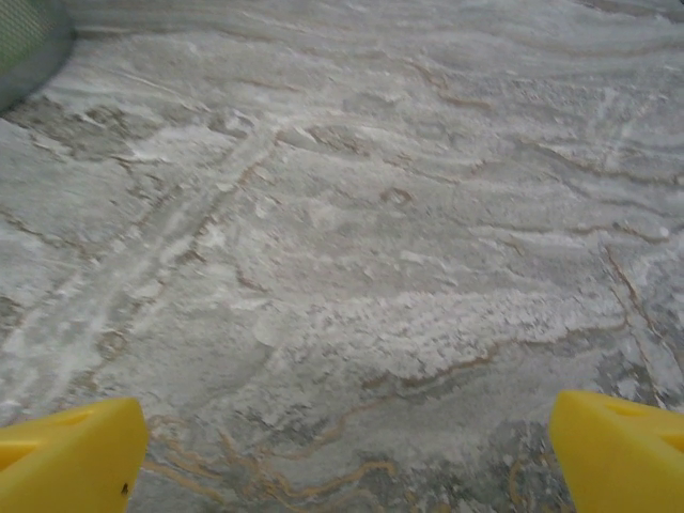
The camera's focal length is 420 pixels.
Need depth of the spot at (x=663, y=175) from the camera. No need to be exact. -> 21 centimetres
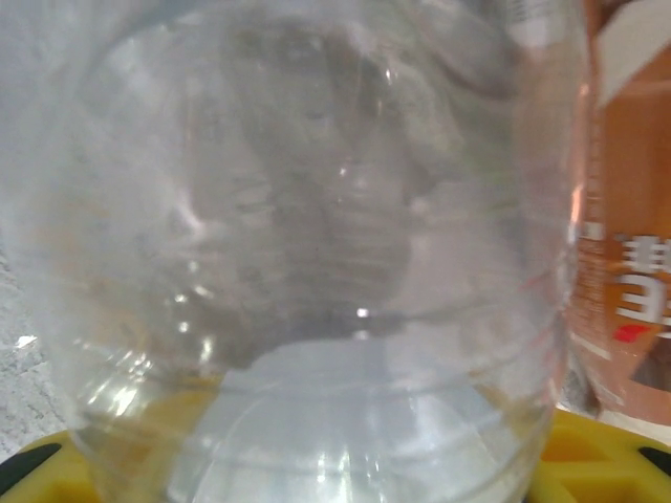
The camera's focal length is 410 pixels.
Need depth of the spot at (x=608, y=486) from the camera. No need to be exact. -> 6 centimetres
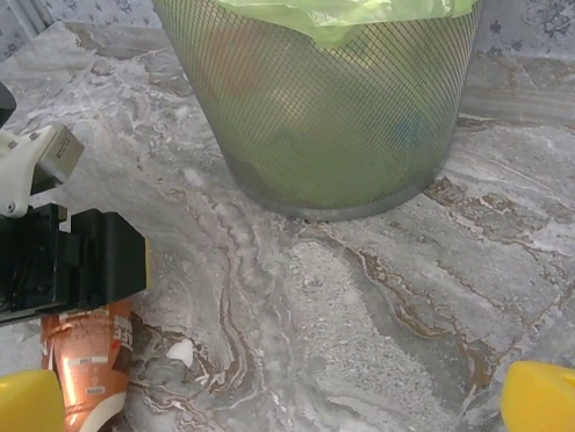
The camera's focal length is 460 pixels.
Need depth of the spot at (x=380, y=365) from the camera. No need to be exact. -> 30 centimetres
